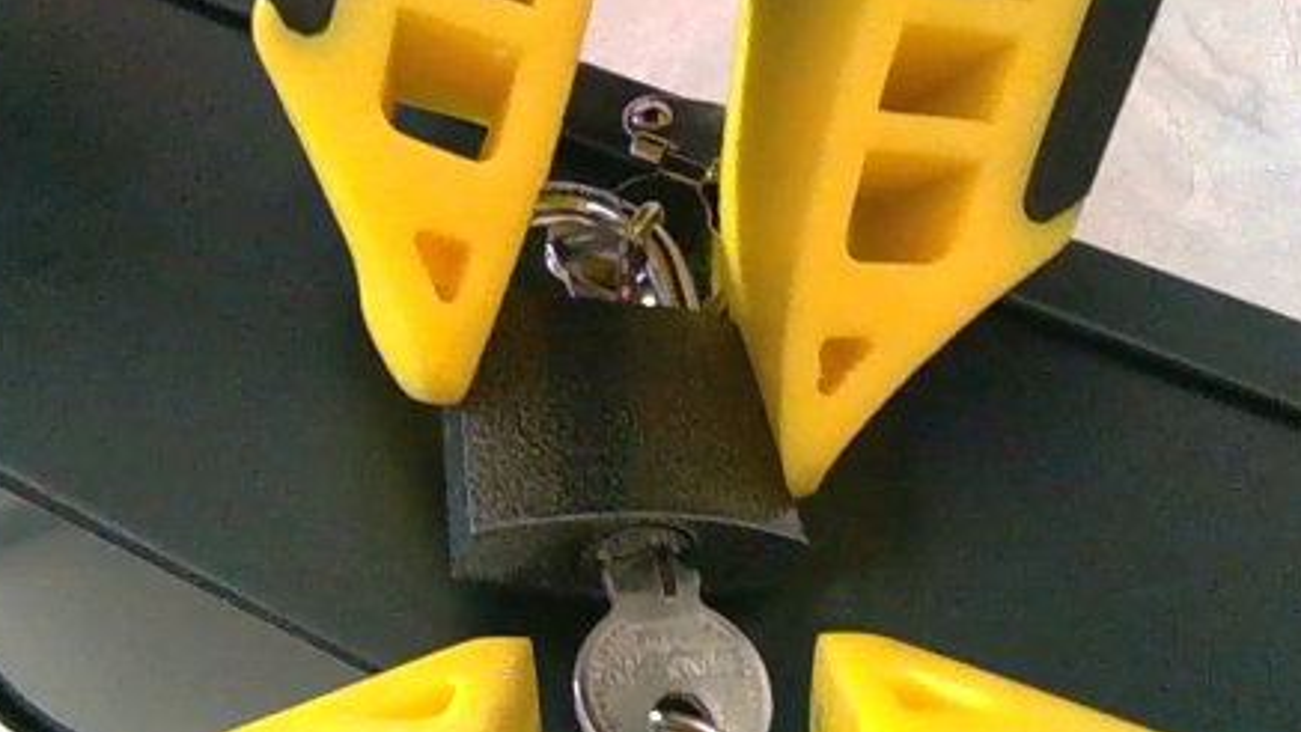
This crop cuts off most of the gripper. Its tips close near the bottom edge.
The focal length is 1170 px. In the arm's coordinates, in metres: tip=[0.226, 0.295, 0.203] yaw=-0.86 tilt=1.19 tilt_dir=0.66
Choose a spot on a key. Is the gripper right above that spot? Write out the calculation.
Key: pixel (659, 650)
Spot straight below the gripper: (668, 720)
Offset right in the picture ≈ -0.002 m
Offset up in the picture ≈ 0.006 m
Picture right, in the arm's axes = (cos(yaw), sin(yaw)) = (cos(-0.86), sin(-0.86)) = (0.652, -0.758)
Picture up, in the arm's axes = (-sin(yaw), cos(yaw)) = (0.758, 0.652)
Move = offset right × picture right + offset up × picture up = -0.002 × (0.652, -0.758) + 0.006 × (0.758, 0.652) = (0.003, 0.005) m
New position = tip + move = (0.226, 0.295) + (0.003, 0.005) = (0.229, 0.300) m
Length of the move = √(0.003² + 0.005²) = 0.006 m
Lined up (within 0.02 m)? 0.006 < 0.02, so yes
